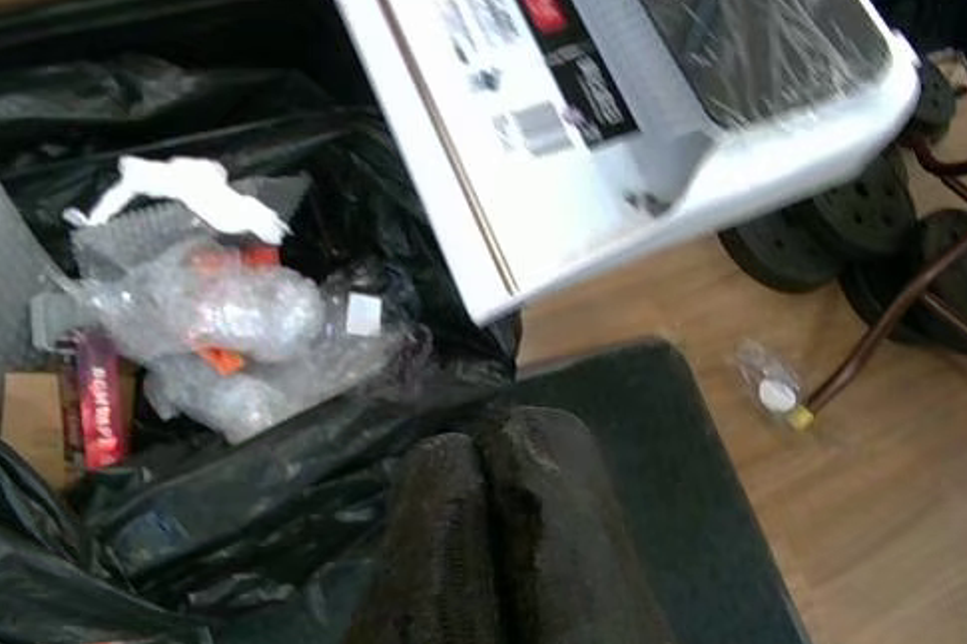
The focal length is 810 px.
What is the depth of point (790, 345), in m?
1.098
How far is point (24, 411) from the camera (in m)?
0.606
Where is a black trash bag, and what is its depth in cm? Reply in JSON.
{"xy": [212, 527], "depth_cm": 55.5}
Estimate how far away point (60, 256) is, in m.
0.624
